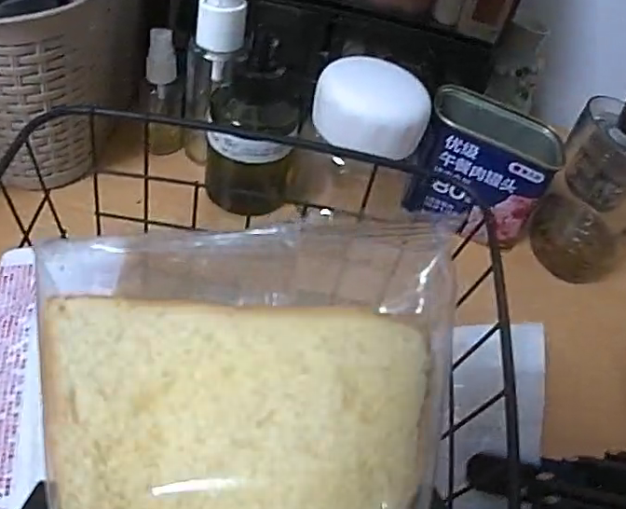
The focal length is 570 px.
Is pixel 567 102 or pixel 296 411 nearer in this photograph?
pixel 296 411

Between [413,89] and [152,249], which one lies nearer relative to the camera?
[152,249]

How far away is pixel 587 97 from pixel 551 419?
356mm

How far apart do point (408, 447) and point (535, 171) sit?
287mm

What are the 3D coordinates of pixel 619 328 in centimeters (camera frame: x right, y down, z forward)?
(23.6, 4.8, 38.9)

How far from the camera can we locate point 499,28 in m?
0.36

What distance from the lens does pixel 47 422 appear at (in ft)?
0.34

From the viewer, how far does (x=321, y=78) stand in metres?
0.32

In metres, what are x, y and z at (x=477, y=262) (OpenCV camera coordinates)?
(0.118, 0.004, 0.397)

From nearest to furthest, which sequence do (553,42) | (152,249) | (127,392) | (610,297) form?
(127,392) < (152,249) < (610,297) < (553,42)

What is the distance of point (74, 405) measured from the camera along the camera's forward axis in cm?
10.3

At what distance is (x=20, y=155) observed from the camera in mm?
329

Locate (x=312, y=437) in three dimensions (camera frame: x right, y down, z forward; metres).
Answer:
(0.000, 0.036, 0.108)

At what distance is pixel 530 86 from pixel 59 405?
19.13 inches

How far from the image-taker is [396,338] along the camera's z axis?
12.0 centimetres

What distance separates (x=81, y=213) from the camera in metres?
0.36

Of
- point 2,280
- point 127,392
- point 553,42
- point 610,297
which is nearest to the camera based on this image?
point 127,392

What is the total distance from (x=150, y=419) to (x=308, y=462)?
0.106ft

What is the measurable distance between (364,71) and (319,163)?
62 mm

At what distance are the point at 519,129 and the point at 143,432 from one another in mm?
355

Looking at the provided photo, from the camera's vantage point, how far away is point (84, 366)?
106 mm

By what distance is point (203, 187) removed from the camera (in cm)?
38.7

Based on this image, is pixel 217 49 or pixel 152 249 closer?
pixel 152 249
